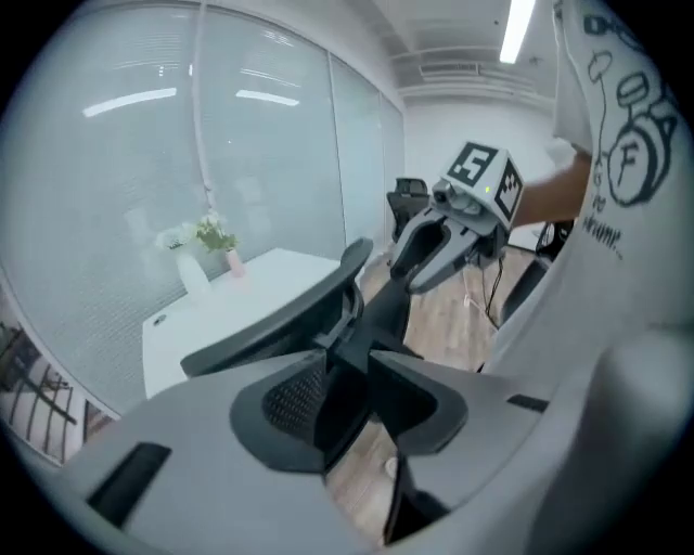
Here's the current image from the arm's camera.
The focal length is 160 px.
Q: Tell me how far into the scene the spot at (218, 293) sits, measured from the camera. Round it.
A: Approx. 21in.
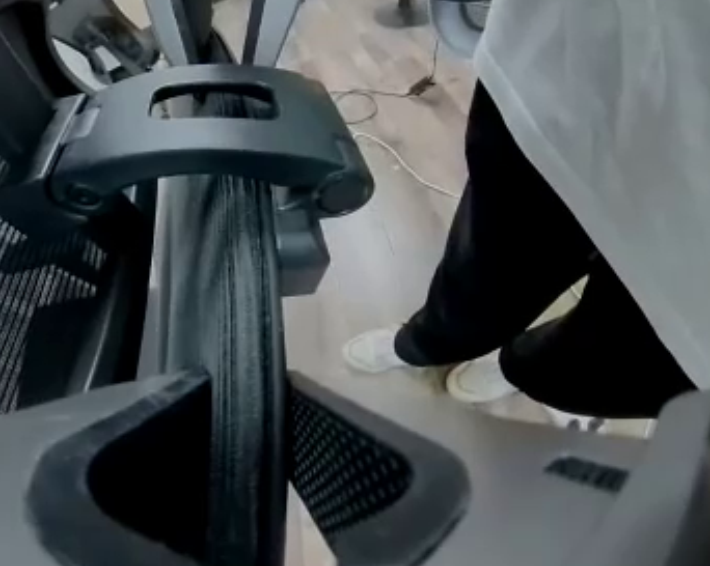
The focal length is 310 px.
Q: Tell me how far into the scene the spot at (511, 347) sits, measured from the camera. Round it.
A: Approx. 30in.
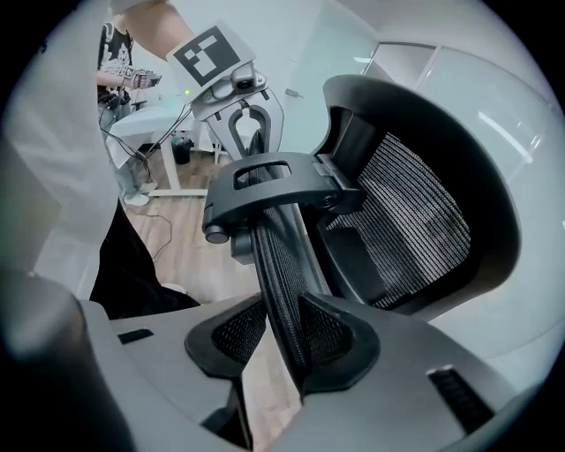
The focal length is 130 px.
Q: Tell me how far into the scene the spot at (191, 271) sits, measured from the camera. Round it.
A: Approx. 28in.
